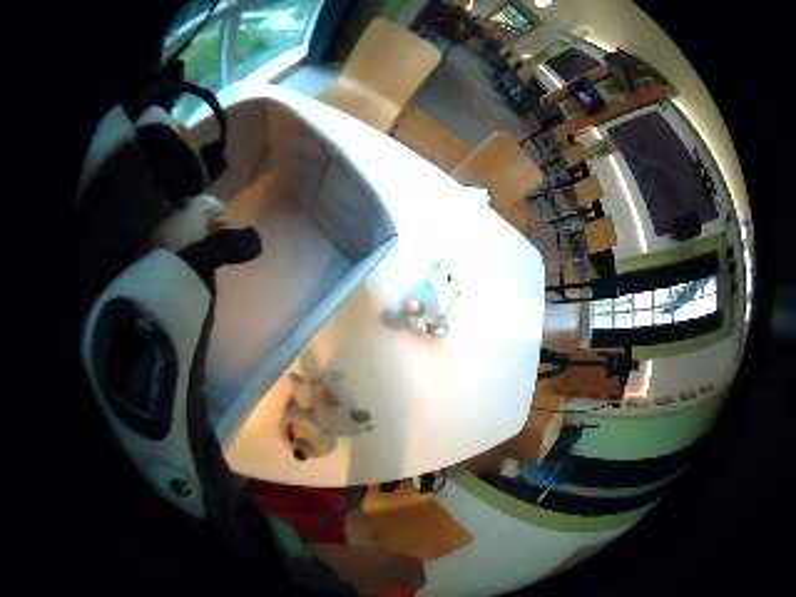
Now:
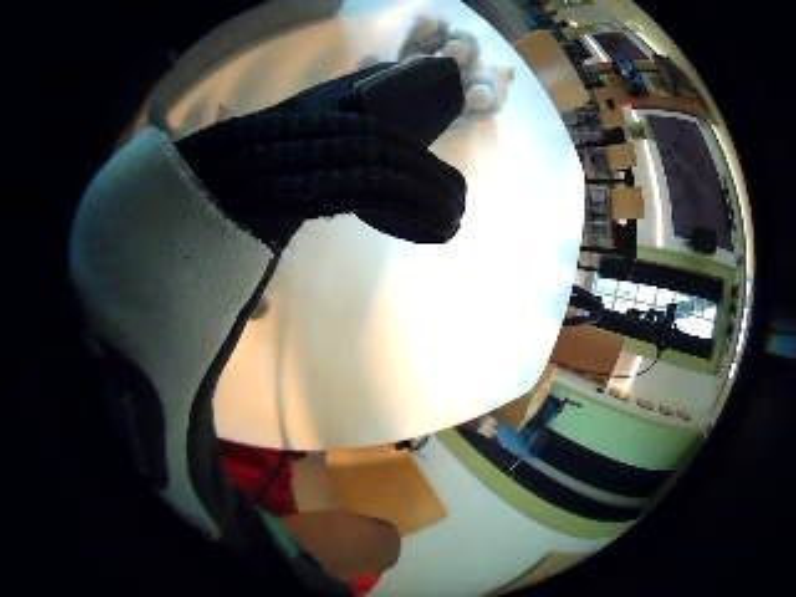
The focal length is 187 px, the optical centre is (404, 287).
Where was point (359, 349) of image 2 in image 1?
[400, 437]
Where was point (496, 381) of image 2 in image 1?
[478, 437]
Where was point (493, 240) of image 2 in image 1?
[458, 372]
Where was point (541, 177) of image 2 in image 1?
[491, 311]
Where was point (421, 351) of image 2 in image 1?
[428, 433]
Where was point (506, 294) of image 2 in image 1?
[471, 394]
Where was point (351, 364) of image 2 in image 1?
[398, 443]
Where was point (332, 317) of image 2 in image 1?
[389, 428]
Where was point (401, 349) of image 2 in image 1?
[418, 434]
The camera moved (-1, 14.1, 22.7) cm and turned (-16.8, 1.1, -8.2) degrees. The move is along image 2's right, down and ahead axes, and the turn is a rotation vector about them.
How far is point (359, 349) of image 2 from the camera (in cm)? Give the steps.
In image 1: (400, 437)
Lens distortion: too large to triangulate
Depth: about 15.1 cm
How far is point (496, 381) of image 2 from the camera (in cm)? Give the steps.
In image 1: (478, 437)
Lens distortion: too large to triangulate
Depth: about 26.6 cm
